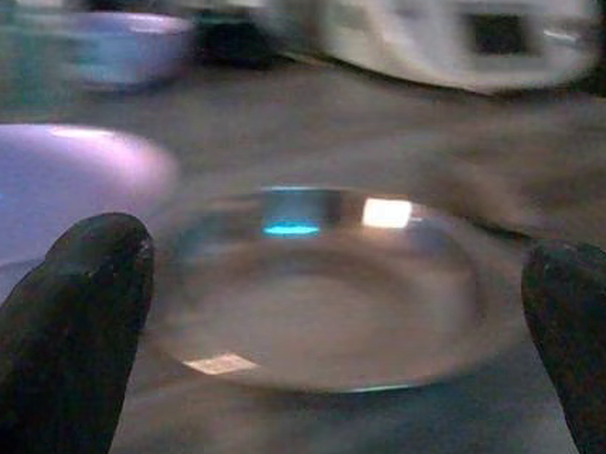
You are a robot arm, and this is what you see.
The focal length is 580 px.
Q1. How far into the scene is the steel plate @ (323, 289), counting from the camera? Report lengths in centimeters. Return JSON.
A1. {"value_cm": 26.3}

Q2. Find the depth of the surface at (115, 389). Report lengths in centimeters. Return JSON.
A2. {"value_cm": 8.5}

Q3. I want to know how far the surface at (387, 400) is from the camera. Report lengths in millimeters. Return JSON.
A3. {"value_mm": 220}

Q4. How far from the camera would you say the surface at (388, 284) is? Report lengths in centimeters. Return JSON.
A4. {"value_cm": 26.5}

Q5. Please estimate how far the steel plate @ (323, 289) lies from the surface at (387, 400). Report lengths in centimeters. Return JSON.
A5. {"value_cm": 6.2}

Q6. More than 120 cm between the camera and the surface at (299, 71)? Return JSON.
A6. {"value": false}

